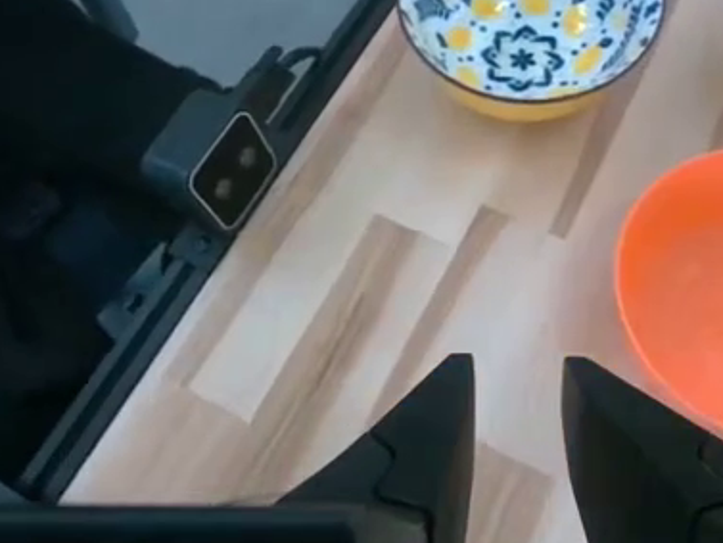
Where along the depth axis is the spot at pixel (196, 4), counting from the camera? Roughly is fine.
59in, roughly.
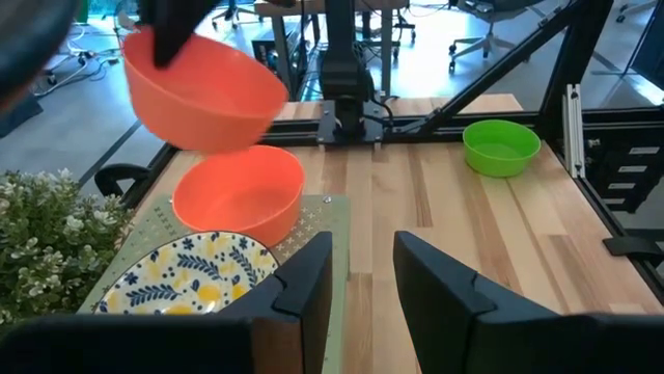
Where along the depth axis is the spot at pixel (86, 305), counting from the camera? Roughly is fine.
11in, roughly.
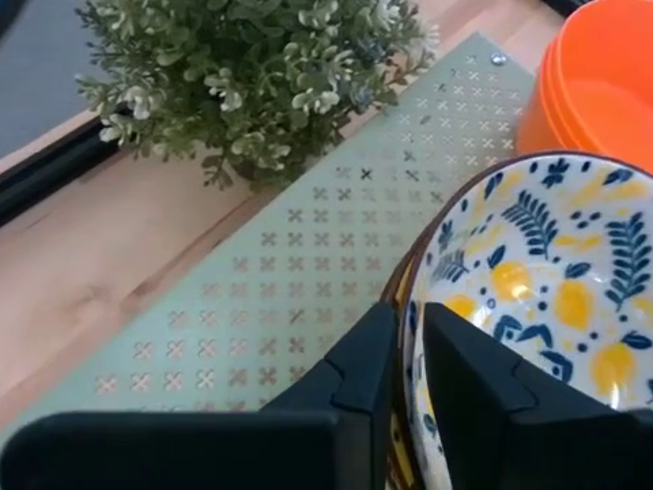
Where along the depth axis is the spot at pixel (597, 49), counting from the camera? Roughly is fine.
8in, roughly.
